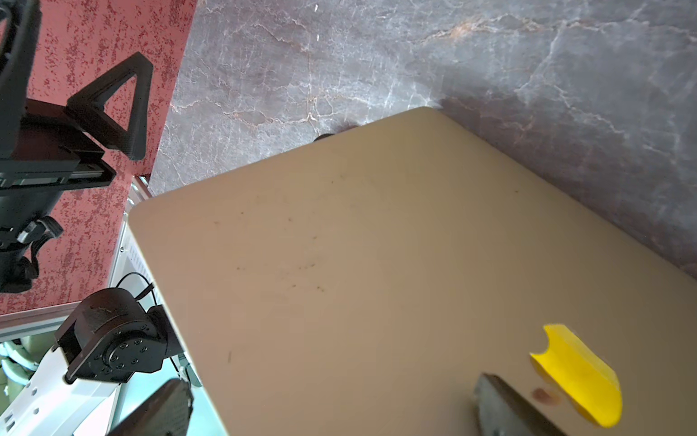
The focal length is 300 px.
Tell me the distance from the camera to the surface at (618, 202).
0.191 meters
What is the distance between the camera and the surface at (192, 373)?
0.438 meters
Which is the closer of the two, the surface at (17, 324) or the surface at (64, 391)?
the surface at (64, 391)
For this image, determine the depth of the surface at (590, 30).
0.198 meters
